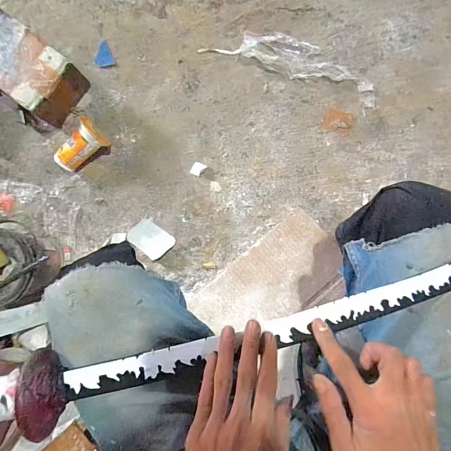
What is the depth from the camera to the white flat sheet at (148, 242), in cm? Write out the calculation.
Edge pixels: (134, 225), (166, 252)
Real size across the view ~ 8.4 cm
Size in the image = sqrt((166 - 134)**2 + (252 - 225)**2) = 42 px
Focal length ~ 320 px
Depth = focal length * real size / size in the image = 320 * 8.4 / 42 = 64.0 cm
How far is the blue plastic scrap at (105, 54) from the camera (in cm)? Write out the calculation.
Edge pixels: (102, 41), (114, 66)
Real size across the view ~ 5.8 cm
Size in the image = sqrt((114 - 102)**2 + (66 - 41)**2) = 28 px
Depth = focal length * real size / size in the image = 320 * 5.8 / 28 = 66.3 cm
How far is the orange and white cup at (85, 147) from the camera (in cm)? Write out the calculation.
Edge pixels: (55, 162), (98, 128)
Real size across the view ~ 10.7 cm
Size in the image = sqrt((98 - 55)**2 + (162 - 128)**2) = 55 px
Depth = focal length * real size / size in the image = 320 * 10.7 / 55 = 62.3 cm
